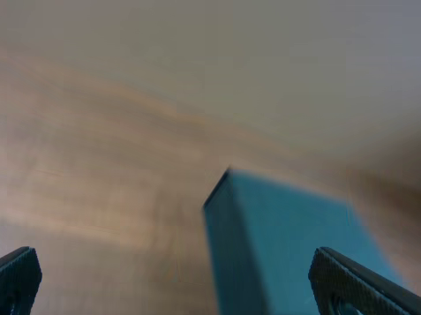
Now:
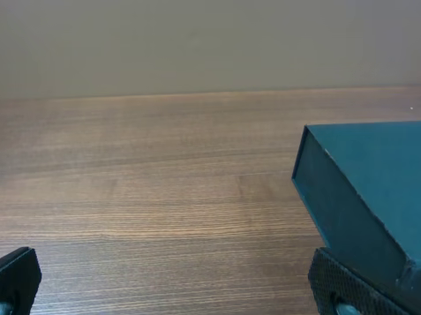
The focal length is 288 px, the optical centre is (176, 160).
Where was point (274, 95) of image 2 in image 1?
[210, 124]
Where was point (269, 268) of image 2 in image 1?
[161, 285]
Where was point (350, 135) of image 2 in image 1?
[260, 189]
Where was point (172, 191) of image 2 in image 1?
[93, 187]
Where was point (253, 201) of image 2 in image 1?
[165, 219]
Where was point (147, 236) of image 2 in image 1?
[56, 227]
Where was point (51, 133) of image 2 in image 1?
out of view
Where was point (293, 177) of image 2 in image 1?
[205, 206]
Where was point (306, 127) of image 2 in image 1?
[228, 170]
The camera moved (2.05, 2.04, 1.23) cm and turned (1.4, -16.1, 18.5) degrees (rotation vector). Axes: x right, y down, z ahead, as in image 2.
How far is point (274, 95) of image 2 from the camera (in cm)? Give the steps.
In image 1: (210, 124)
Lens distortion: small
Without the rotation = (210, 124) rotated by (-1.4, 16.1, -18.5) degrees = (282, 106)
Shift in y = 106 - 95 = 11 px
Pixels from centre = 106 - 160 = -54 px
Depth = (focal length × move down - pixels from centre × move ahead) / shift = (288 × 2.04 - (-54) × 1.23) / 11 = (587.52 - (-66.42)) / 11 = 653.94 / 11 = 59.4 cm
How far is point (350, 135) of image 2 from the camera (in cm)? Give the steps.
In image 1: (260, 189)
Lens distortion: small
Without the rotation = (260, 189) rotated by (-1.4, 16.1, -18.5) degrees = (364, 154)
Shift in y = 154 - 135 = 19 px
Pixels from centre = 154 - 160 = -6 px
Depth = (focal length × move down - pixels from centre × move ahead) / shift = (288 × 2.04 - (-6) × 1.23) / 19 = (587.52 - (-7.38)) / 19 = 594.9 / 19 = 31.3 cm
